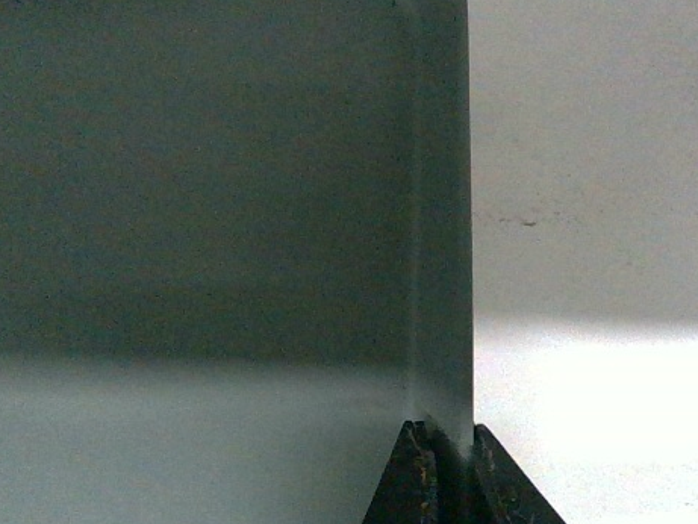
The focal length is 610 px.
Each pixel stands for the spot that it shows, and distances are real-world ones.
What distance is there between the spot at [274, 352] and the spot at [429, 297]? About 30 mm apart.
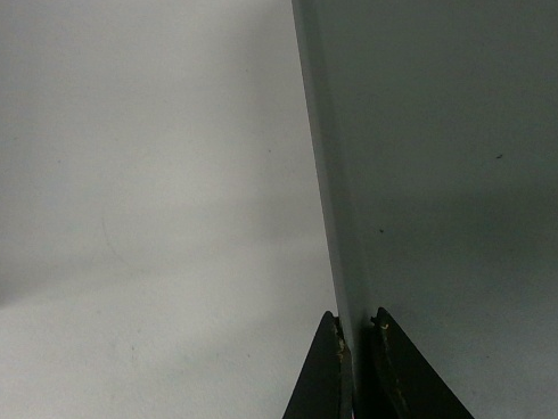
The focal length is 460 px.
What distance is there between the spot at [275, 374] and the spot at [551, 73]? About 117 mm apart.
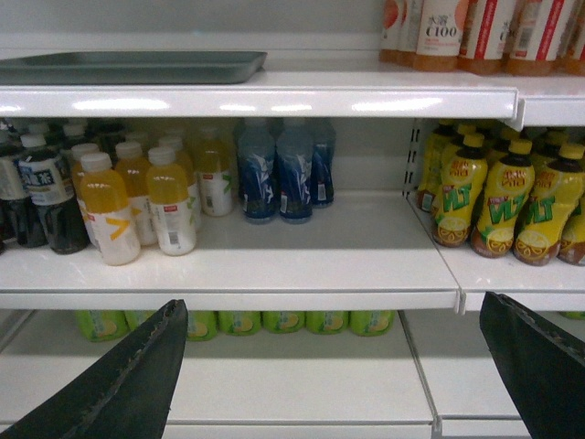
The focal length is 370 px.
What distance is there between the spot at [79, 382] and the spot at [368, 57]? About 755 mm apart.
